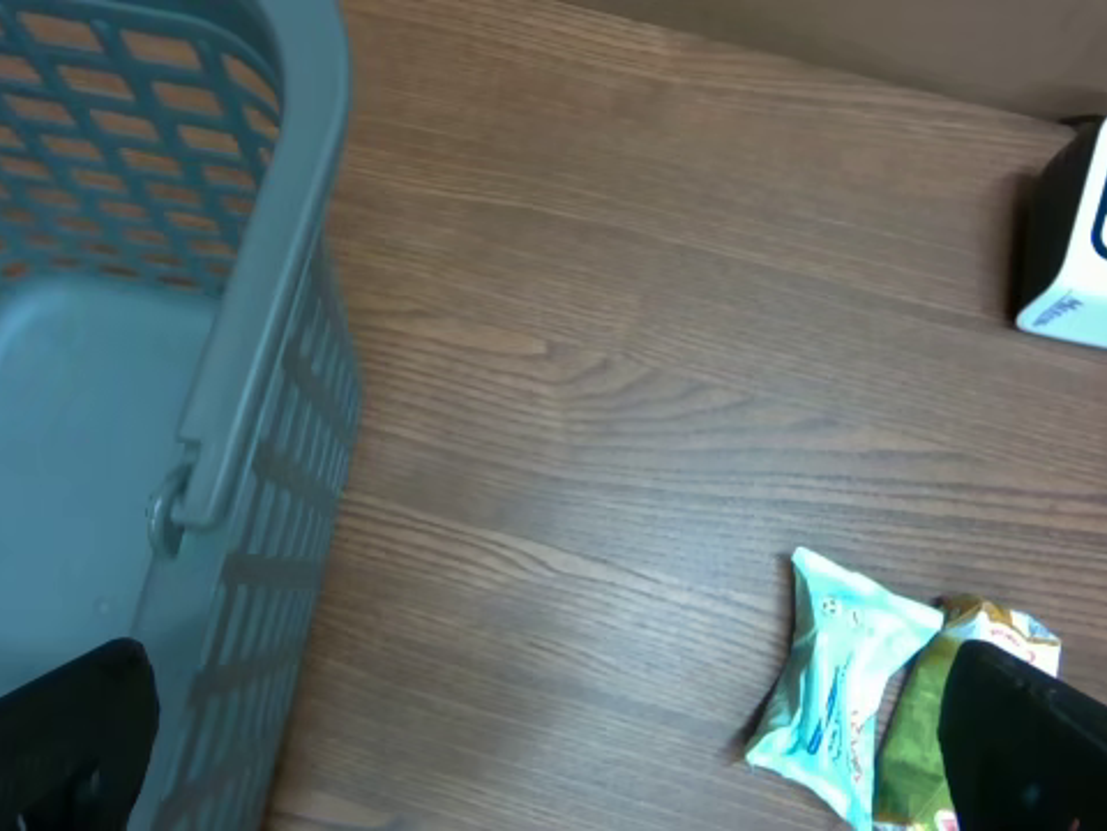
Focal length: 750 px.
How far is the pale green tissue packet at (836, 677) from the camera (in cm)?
40.7
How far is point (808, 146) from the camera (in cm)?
51.3
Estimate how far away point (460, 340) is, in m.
0.474
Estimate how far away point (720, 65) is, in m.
0.527
